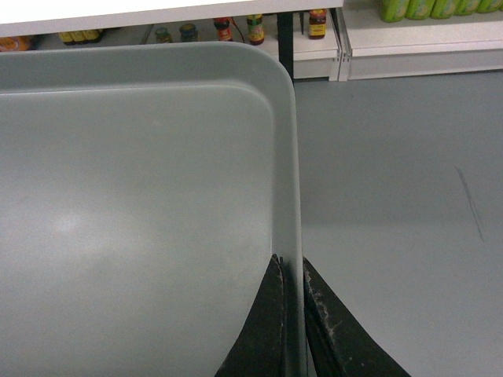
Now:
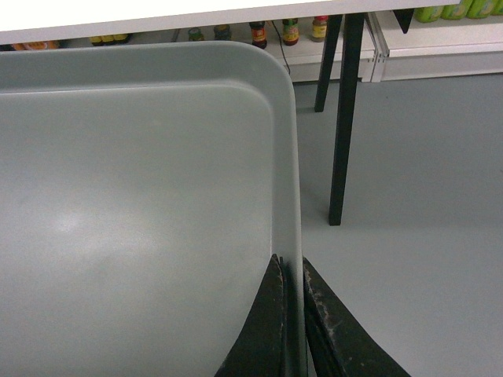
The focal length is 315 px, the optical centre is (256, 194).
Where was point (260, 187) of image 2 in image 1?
moved
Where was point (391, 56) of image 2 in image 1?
[355, 55]
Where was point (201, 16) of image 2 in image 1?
[105, 17]
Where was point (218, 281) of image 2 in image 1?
moved
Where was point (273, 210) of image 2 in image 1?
moved
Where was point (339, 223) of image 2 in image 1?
hidden
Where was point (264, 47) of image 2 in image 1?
hidden
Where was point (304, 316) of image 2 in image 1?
on the gripper
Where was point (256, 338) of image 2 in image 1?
on the gripper
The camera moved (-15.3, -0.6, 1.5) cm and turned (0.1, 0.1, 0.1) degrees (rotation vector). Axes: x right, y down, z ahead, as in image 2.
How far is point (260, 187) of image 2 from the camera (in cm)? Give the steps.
Same point in image 1: it moved, so can't triangulate
Depth by eye ≈ 11.8 cm
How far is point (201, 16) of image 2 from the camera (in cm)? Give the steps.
Same point in image 1: (105, 17)
Lens distortion: small
Corrected for the turn = (105, 17) rotated by (-0.1, -0.1, -0.1) degrees = (104, 18)
Disparity in x = 104 − 201 = -97 px
Pixels from centre = 104 − 256 = -152 px
Depth = (focal length × move right − pixels from centre × move ahead) / disparity = (315 × (-15.3) − (-152) × 1.5) / (-97) = (-4819.5 − (-228)) / (-97) = -4591.5 / (-97) = 47.3 cm
